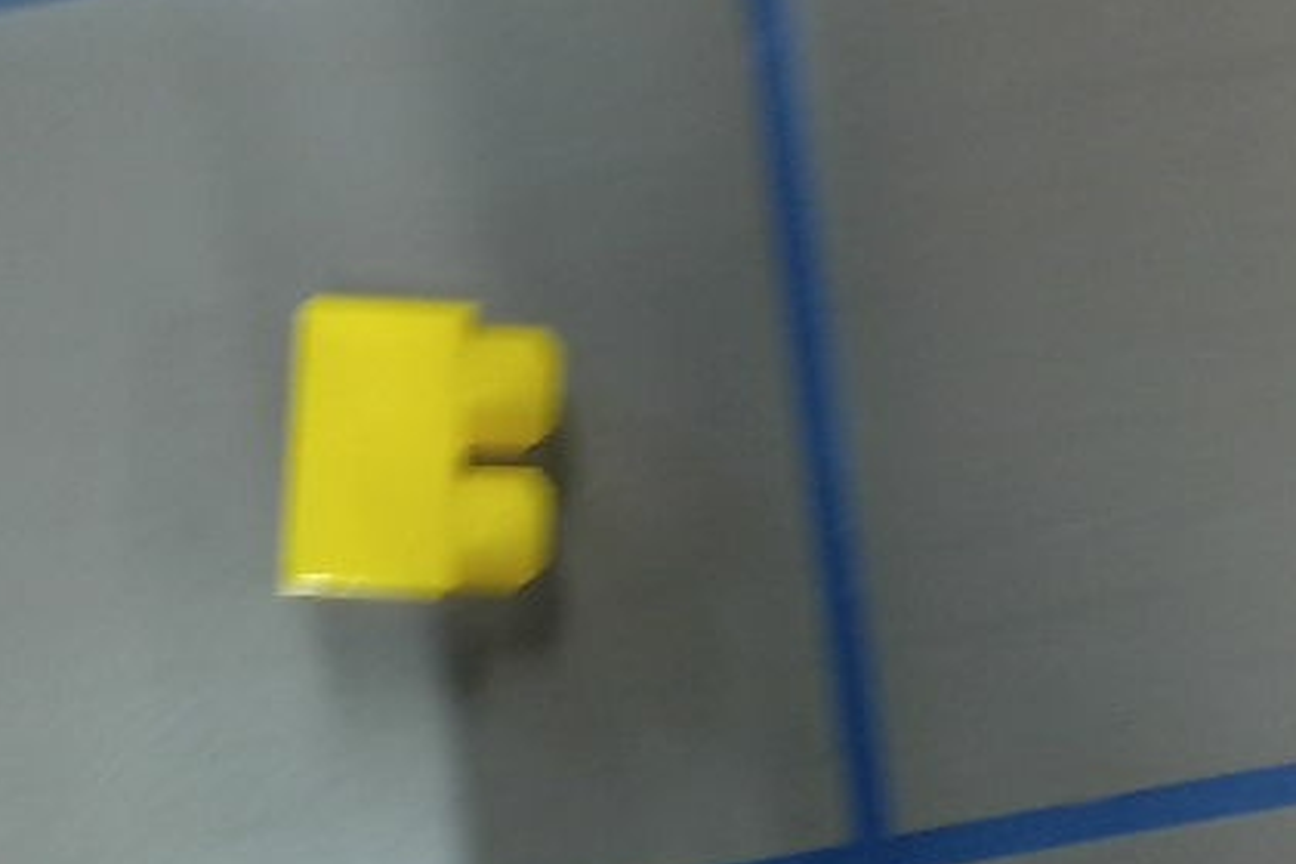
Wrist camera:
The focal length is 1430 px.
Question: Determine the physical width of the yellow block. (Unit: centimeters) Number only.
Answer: 4.7

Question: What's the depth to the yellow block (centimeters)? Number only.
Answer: 28.9

